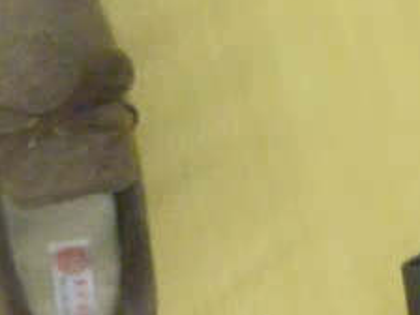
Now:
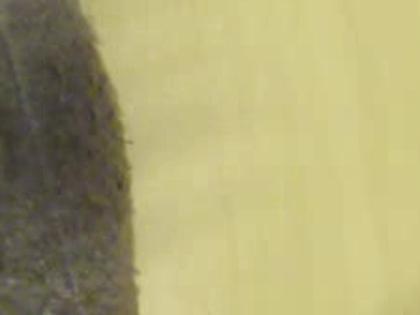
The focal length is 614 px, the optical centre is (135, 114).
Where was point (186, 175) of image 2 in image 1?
out of view
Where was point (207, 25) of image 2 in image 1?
out of view
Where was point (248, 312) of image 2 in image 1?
out of view
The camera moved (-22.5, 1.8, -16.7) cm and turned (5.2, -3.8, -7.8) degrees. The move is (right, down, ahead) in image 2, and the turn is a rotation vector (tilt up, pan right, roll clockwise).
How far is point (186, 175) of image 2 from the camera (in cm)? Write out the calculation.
Same point in image 1: out of view, so can't triangulate
Depth by eye ≈ 40.9 cm
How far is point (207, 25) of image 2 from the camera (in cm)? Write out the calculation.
Same point in image 1: out of view, so can't triangulate
Depth by eye ≈ 43.5 cm
